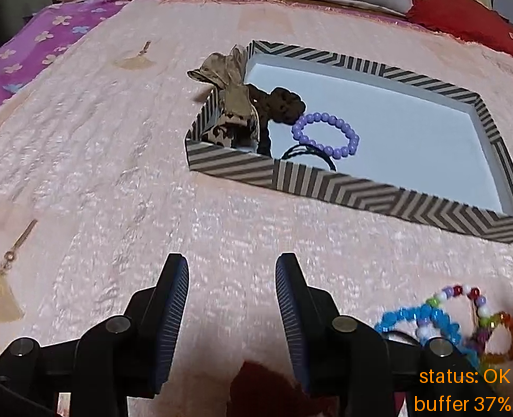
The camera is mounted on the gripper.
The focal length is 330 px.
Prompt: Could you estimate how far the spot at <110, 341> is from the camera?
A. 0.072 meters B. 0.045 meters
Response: A

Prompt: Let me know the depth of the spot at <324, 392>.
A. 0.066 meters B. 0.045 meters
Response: A

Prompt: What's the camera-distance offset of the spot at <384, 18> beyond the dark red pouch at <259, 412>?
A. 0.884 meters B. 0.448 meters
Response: B

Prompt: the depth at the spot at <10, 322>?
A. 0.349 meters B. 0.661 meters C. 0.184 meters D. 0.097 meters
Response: C

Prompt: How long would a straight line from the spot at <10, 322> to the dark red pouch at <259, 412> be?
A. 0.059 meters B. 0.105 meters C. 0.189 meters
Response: C

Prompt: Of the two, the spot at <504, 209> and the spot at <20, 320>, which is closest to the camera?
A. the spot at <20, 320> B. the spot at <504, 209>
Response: A

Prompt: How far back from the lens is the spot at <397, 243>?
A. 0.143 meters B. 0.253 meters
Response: B

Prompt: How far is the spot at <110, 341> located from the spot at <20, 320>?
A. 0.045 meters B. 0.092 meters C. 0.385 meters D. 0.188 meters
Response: D

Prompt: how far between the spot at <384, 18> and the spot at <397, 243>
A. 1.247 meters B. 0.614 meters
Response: B

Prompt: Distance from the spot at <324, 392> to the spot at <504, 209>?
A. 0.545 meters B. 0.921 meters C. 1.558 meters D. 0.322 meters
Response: D

